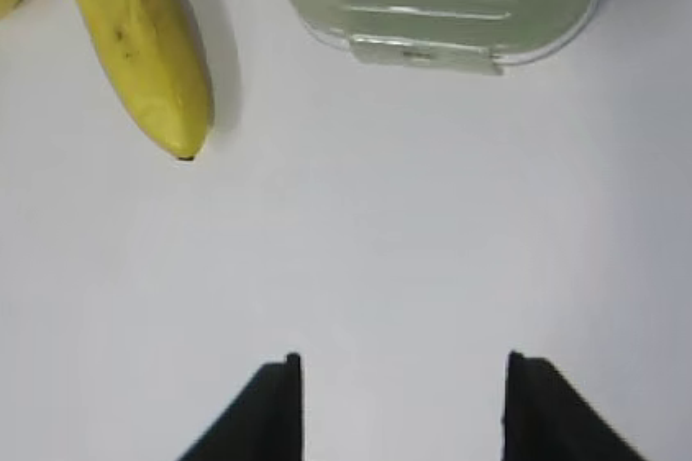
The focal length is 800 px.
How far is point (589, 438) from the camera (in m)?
0.093
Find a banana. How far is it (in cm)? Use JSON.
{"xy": [132, 9], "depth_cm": 29.8}
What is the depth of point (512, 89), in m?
0.285
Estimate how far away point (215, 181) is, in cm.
32.8
